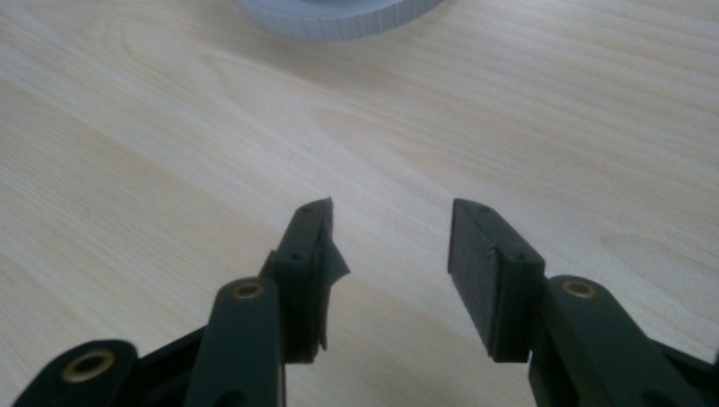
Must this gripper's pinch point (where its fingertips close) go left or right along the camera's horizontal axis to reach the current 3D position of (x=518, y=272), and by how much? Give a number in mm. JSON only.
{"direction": "right", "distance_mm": 23}

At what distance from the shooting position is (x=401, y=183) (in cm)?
17.0

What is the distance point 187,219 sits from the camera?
182 mm

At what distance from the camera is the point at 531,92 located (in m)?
0.175

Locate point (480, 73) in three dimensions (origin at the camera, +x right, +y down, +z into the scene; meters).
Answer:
(0.061, -0.065, 0.183)

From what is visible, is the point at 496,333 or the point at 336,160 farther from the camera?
the point at 336,160

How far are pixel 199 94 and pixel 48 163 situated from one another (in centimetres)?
9.6

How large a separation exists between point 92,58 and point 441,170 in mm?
231

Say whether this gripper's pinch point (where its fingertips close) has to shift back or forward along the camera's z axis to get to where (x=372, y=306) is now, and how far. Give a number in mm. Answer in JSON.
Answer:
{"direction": "forward", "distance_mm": 41}

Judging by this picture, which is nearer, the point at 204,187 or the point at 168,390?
the point at 168,390

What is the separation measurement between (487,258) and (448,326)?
0.249 ft

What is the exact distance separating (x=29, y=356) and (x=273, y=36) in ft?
0.666

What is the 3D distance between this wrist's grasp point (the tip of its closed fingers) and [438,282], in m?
0.054

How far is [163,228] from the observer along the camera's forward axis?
0.183 meters

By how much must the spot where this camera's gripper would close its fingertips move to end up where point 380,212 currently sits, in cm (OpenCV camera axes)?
(0.1, -0.2, 5.5)

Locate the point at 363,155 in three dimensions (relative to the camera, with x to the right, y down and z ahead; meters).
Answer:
(0.002, -0.023, 0.178)

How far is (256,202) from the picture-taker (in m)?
0.179

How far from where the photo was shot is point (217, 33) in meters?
0.222

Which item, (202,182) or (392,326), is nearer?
(392,326)

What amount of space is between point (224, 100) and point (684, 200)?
0.724 ft

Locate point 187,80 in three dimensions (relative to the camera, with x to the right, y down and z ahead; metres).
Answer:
(-0.100, -0.071, 0.213)

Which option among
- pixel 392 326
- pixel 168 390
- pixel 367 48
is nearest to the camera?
pixel 168 390

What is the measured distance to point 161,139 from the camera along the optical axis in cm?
20.2

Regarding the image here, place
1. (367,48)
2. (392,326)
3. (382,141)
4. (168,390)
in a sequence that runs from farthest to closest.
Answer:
(367,48) → (382,141) → (392,326) → (168,390)

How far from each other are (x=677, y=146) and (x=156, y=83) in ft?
0.874

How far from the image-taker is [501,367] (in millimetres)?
139

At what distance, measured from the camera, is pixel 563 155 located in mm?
163
